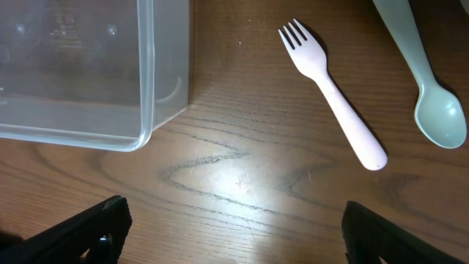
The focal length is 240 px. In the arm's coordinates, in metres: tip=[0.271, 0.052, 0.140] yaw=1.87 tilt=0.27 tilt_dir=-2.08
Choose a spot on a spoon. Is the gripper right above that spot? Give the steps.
Spoon: at (438, 114)
Spot straight below the gripper: (261, 130)
Gap right in the picture ≈ 0.148 m
Gap up in the picture ≈ 0.024 m
Picture right, in the arm's axes = (cos(yaw), sin(yaw)) = (cos(1.87), sin(1.87)) = (-0.295, 0.956)
Picture up, in the arm's axes = (-sin(yaw), cos(yaw)) = (-0.956, -0.295)
Move = gap right × picture right + gap up × picture up = 0.148 × (-0.295, 0.956) + 0.024 × (-0.956, -0.295) = (-0.067, 0.134) m
Target = tip + move = (0.271, 0.052) + (-0.067, 0.134) = (0.204, 0.186) m
Length of the move = √((-0.067)² + 0.134²) = 0.150 m
Lined up (within 0.02 m)? 0.150 ≥ 0.02, so no
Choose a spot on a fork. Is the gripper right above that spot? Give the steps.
Fork: at (305, 50)
Spot straight below the gripper: (261, 130)
Gap right in the picture ≈ 0.037 m
Gap up in the picture ≈ 0.075 m
Picture right, in the arm's axes = (cos(yaw), sin(yaw)) = (cos(1.87), sin(1.87)) = (-0.295, 0.956)
Picture up, in the arm's axes = (-sin(yaw), cos(yaw)) = (-0.956, -0.295)
Move = gap right × picture right + gap up × picture up = 0.037 × (-0.295, 0.956) + 0.075 × (-0.956, -0.295) = (-0.083, 0.013) m
Target = tip + move = (0.271, 0.052) + (-0.083, 0.013) = (0.188, 0.065) m
Length of the move = √((-0.083)² + 0.013²) = 0.084 m
Lined up (within 0.02 m)? 0.084 ≥ 0.02, so no
